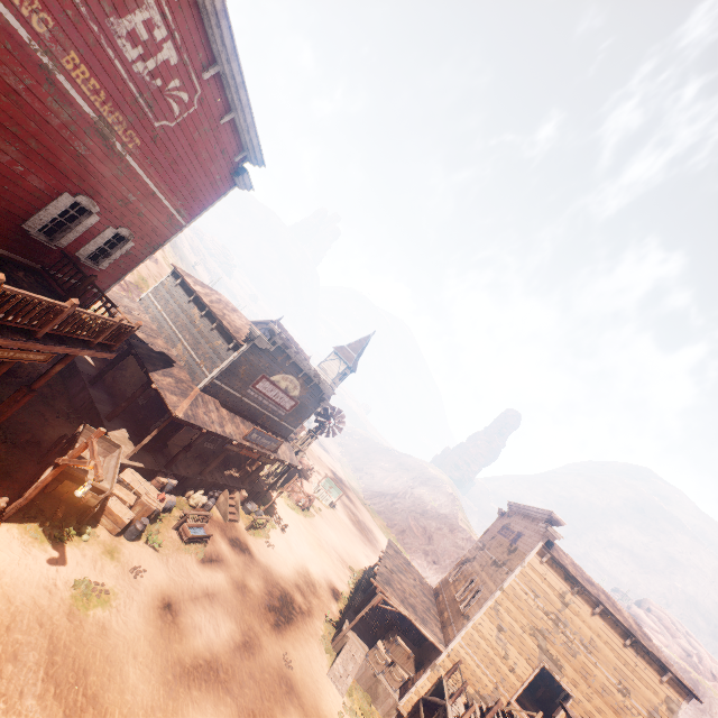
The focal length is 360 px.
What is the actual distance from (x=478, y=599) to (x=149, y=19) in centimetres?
2522

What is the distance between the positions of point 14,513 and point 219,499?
10665 millimetres

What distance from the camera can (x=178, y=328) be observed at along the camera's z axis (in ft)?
62.1

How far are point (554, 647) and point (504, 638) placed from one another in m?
2.26

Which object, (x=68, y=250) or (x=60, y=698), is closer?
(x=60, y=698)

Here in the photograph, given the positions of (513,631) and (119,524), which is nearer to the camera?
(119,524)

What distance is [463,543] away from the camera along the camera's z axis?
59656mm

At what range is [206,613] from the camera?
42.5 feet

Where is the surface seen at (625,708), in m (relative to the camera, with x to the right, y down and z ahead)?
(11.79, 15.46, 15.88)

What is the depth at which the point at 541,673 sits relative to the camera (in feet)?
78.6

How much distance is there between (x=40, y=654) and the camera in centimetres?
801

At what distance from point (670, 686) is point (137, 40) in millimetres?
29465

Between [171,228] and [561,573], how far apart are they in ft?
76.9

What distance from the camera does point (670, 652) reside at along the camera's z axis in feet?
199

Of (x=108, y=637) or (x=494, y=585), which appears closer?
(x=108, y=637)

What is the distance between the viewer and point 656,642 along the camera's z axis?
62125mm

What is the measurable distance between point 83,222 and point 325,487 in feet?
116

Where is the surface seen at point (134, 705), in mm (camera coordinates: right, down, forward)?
(-5478, 8428, 8742)

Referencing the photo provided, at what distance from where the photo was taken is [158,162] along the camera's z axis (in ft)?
35.0

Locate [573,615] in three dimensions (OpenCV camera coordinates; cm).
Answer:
(1027, 1225, 1716)

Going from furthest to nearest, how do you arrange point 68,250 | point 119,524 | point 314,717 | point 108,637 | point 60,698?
point 314,717
point 119,524
point 68,250
point 108,637
point 60,698

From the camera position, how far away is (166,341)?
61.5ft

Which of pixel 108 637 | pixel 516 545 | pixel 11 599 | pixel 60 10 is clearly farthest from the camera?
pixel 516 545
